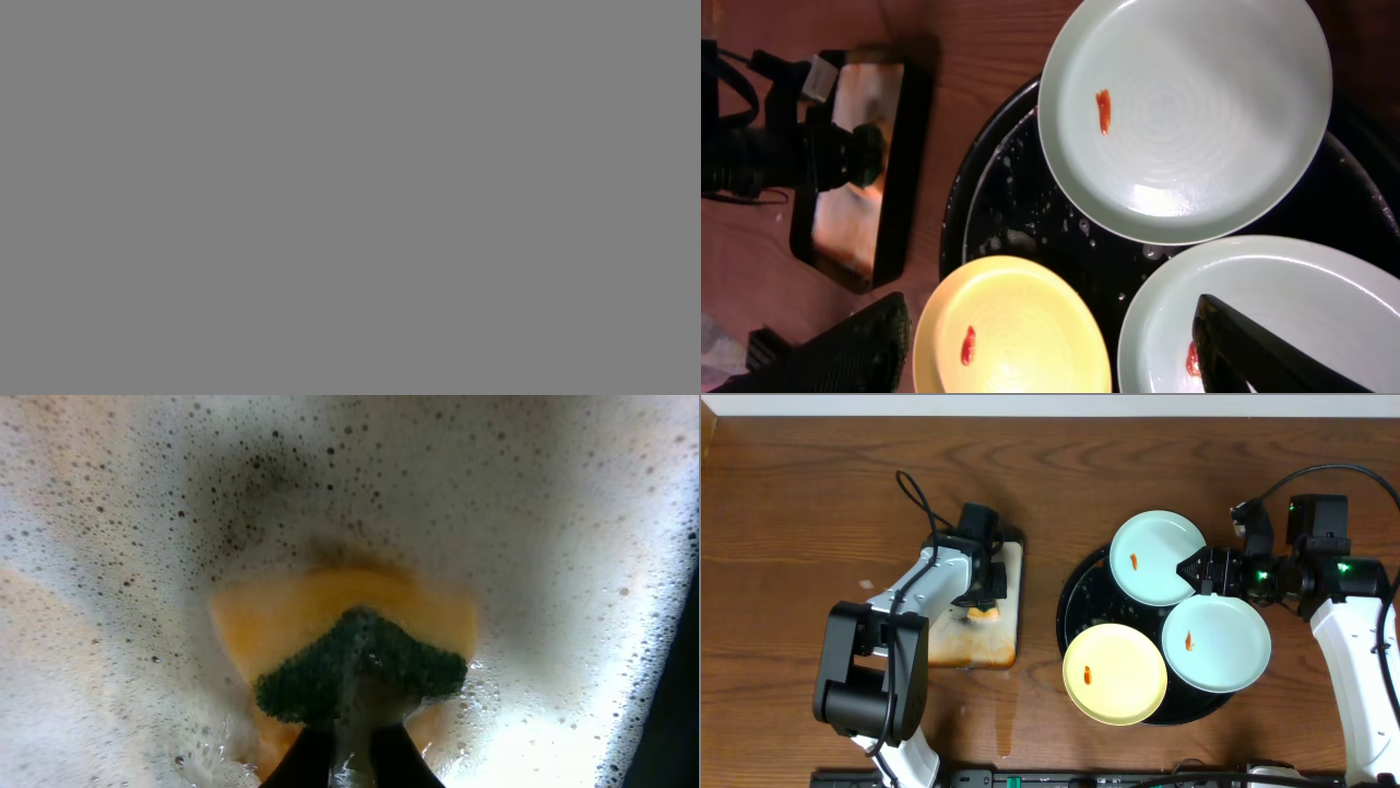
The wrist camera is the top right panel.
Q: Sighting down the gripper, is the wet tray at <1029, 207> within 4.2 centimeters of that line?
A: No
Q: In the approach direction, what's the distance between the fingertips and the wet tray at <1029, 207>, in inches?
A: 8.4
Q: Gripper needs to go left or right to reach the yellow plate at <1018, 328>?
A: left
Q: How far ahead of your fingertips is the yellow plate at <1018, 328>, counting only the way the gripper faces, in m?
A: 0.161
